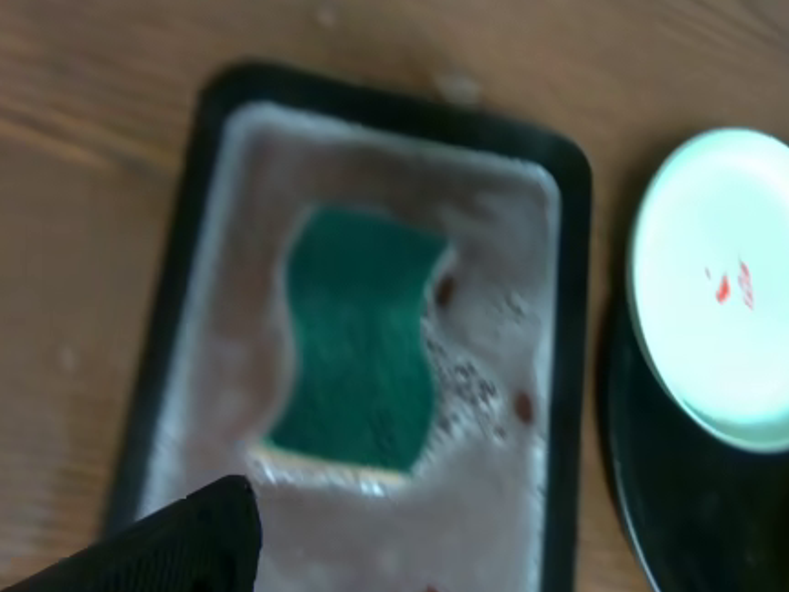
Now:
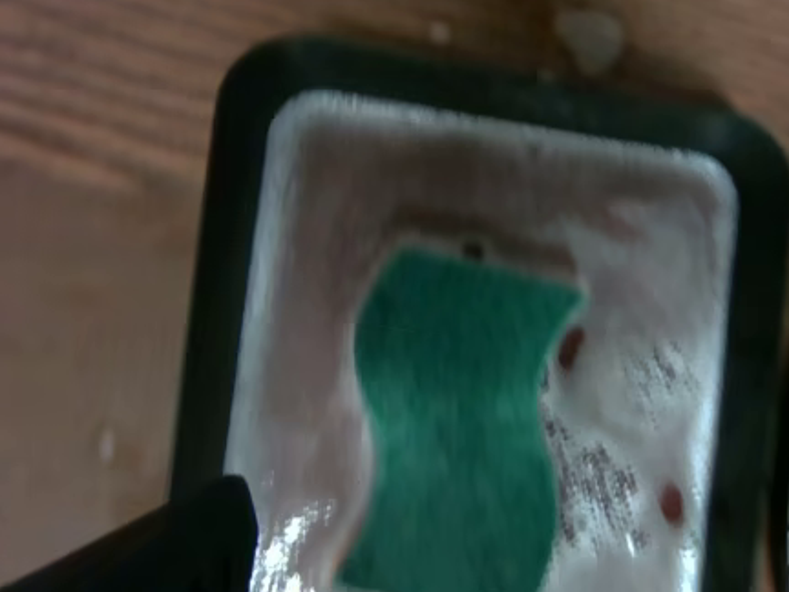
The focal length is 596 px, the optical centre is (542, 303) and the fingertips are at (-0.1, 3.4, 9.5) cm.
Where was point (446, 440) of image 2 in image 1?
[353, 337]
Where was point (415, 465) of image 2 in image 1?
[329, 358]
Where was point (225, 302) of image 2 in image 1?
[184, 244]
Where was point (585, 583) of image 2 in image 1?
[459, 464]
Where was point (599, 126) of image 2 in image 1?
[464, 140]
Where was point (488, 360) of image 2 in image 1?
[383, 284]
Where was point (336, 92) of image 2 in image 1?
[279, 105]
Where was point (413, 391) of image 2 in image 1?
[328, 306]
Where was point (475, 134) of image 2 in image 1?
[377, 142]
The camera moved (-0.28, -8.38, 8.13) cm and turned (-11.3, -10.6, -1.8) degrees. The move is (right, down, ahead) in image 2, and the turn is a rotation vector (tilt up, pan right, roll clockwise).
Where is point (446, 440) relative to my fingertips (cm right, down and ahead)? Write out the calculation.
Match in image 1: (353, 337)
Lens distortion: small
With the camera's turn undone = (353, 337) rotated by (11.3, 10.6, 1.8) degrees = (469, 215)
Parallax in y = 215 - 440 = -225 px
Pixels from centre = 215 - 303 = -88 px
Depth = (focal length · move down - pixels from centre · move ahead) / parallax = (596 · (-8.38) - (-88) · 8.13) / (-225) = (-4994.48 - (-715.44)) / (-225) = -4279.04 / (-225) = 19.0 cm
Right of the camera = (x - centre x) · depth / focal length = (446 - 542) · 19.0 / 596 = -3.1 cm
Down from the camera = (y - centre y) · depth / focal length = (440 - 303) · 19.0 / 596 = 4.4 cm
From the fingertips = (right, down, depth) - fingertips = (-3.1, 4.4, 19.0) - (-0.1, 3.4, 9.5) = (-3.0, 1.0, 9.5) cm
Between the fingers? no
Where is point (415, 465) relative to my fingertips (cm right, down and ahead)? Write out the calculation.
Match in image 1: (329, 358)
Lens distortion: small
With the camera's turn undone = (329, 358) rotated by (11.3, 10.6, 1.8) degrees = (447, 235)
Parallax in y = 235 - 465 = -230 px
Pixels from centre = 235 - 303 = -68 px
Depth = (focal length · move down - pixels from centre · move ahead) / parallax = (596 · (-8.38) - (-68) · 8.13) / (-230) = (-4994.48 - (-552.84)) / (-230) = -4441.64 / (-230) = 19.3 cm
Right of the camera = (x - centre x) · depth / focal length = (415 - 542) · 19.3 / 596 = -4.1 cm
Down from the camera = (y - centre y) · depth / focal length = (465 - 303) · 19.3 / 596 = 5.2 cm
From the fingertips = (right, down, depth) - fingertips = (-4.1, 5.2, 19.3) - (-0.1, 3.4, 9.5) = (-4.0, 1.8, 9.8) cm
Between the fingers? no
